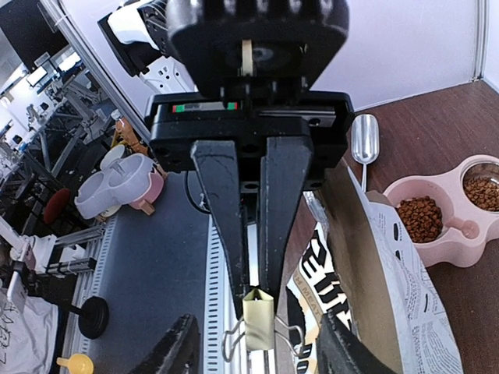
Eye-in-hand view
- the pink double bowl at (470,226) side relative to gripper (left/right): right
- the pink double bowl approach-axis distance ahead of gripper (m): 0.199
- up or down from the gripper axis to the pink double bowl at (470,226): down
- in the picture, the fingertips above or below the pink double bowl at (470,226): below
